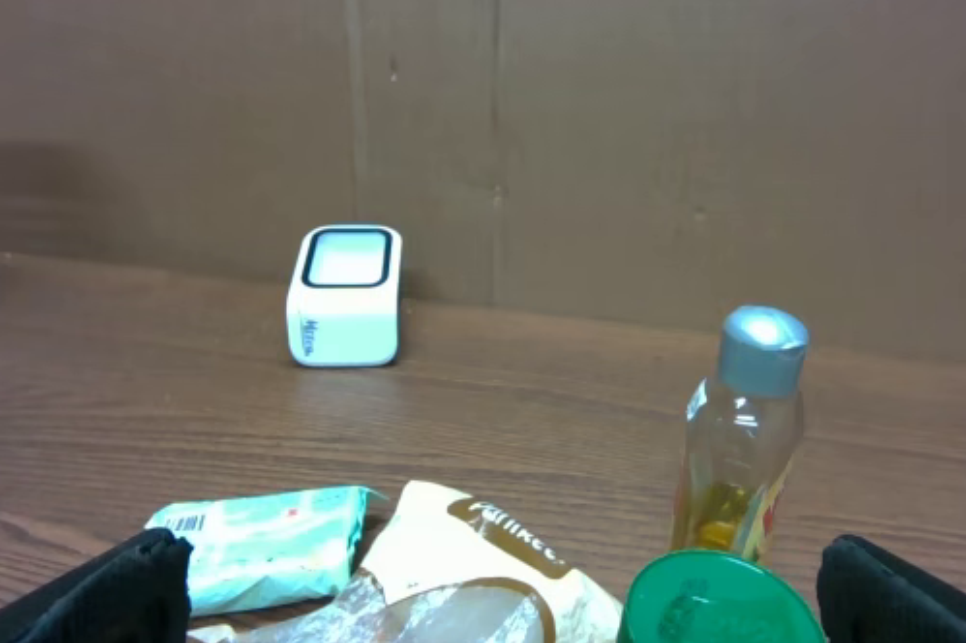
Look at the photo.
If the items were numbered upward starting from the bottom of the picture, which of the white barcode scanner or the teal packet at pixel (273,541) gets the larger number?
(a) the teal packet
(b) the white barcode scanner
b
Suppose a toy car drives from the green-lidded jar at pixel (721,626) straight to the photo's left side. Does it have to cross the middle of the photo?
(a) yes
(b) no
a
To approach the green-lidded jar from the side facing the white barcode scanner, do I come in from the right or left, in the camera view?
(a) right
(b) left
b
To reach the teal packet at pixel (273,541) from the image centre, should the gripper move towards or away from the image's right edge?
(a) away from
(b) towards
a
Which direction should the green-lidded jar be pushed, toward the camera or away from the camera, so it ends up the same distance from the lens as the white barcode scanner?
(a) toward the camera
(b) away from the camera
b
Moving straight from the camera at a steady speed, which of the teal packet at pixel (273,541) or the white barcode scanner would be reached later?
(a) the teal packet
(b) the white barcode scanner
b
